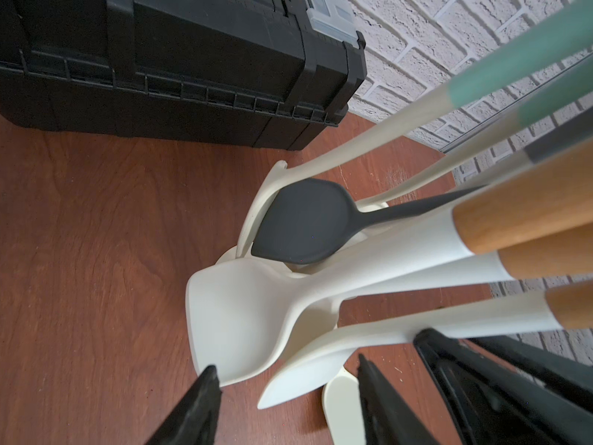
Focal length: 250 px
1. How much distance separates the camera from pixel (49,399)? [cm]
21.2 centimeters
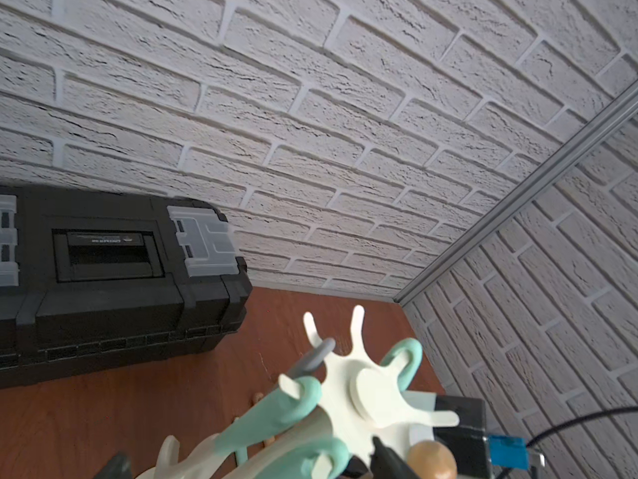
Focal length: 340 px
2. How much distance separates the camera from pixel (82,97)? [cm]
40.7 centimeters
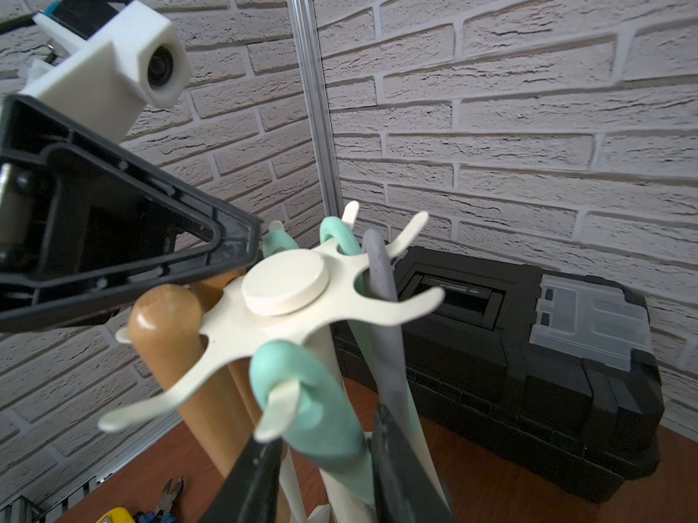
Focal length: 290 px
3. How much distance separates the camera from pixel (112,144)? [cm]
9.4 centimeters
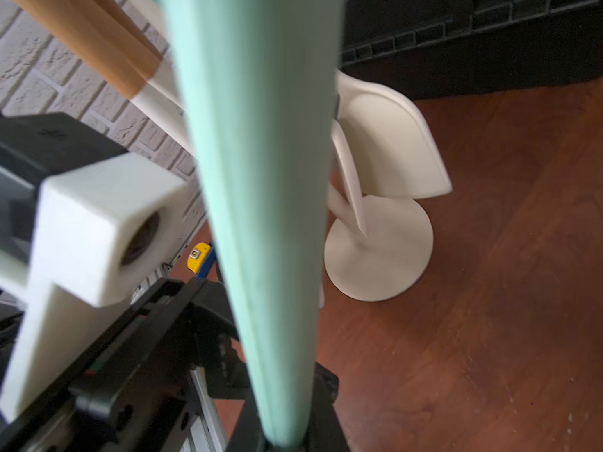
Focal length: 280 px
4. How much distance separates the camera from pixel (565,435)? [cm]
20.0 centimeters
